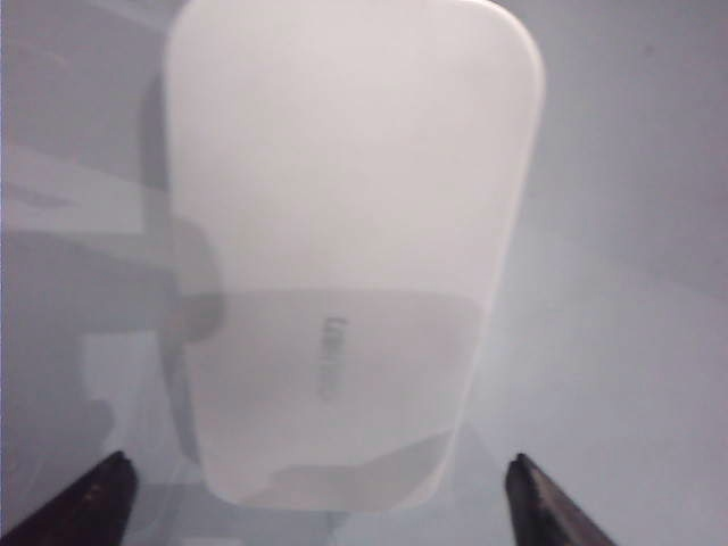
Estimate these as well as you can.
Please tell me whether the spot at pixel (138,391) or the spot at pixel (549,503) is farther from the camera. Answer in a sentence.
From the camera's viewpoint, the farther of the spot at pixel (138,391) and the spot at pixel (549,503) is the spot at pixel (138,391).

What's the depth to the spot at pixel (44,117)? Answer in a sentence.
From where the picture was taken, the spot at pixel (44,117) is about 108 mm away.

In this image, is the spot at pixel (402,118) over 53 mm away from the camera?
Yes.

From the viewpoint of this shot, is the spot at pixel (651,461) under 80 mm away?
No.

